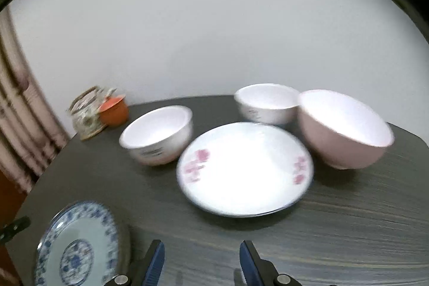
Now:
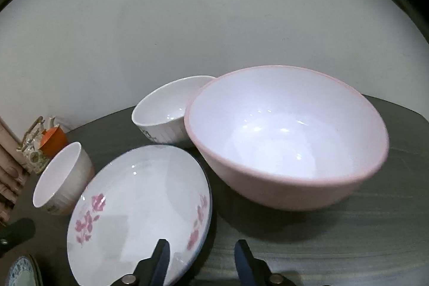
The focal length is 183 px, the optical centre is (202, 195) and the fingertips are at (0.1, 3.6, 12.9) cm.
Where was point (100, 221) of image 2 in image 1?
[206, 169]
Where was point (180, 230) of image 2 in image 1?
[282, 177]
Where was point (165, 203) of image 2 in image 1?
[268, 161]
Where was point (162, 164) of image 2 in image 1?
[264, 136]
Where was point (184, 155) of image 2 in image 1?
[285, 132]
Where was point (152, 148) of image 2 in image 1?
[253, 124]
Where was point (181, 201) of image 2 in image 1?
[282, 161]
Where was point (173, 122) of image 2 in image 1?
[278, 110]
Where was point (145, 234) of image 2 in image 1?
[250, 181]
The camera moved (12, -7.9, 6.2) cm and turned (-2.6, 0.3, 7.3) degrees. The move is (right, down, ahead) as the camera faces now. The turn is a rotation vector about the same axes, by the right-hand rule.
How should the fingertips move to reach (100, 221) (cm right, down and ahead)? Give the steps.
Same point in image 1: (206, 169)
Lens distortion: too large to triangulate
Depth ≈ 19.2 cm
Right of the camera ≈ -12.2 cm
Down from the camera ≈ 3.0 cm
From the fingertips = (right, down, depth) - fingertips = (-12.2, 3.0, 19.2) - (0.1, 3.6, 12.9) = (-12.3, -0.6, 6.3) cm
If I closed now, would that point be between the fingertips? no
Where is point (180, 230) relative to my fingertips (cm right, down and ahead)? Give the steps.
Same point in image 1: (282, 177)
Lens distortion: too large to triangulate
Depth ≈ 15.5 cm
Right of the camera = (x - centre x) · depth / focal length = (180 - 202) · 15.5 / 183 = -1.9 cm
Down from the camera = (y - centre y) · depth / focal length = (230 - 195) · 15.5 / 183 = 3.0 cm
From the fingertips = (right, down, depth) - fingertips = (-1.9, 3.0, 15.5) - (0.1, 3.6, 12.9) = (-2.0, -0.6, 2.6) cm
If I closed now, would that point be between the fingertips? no
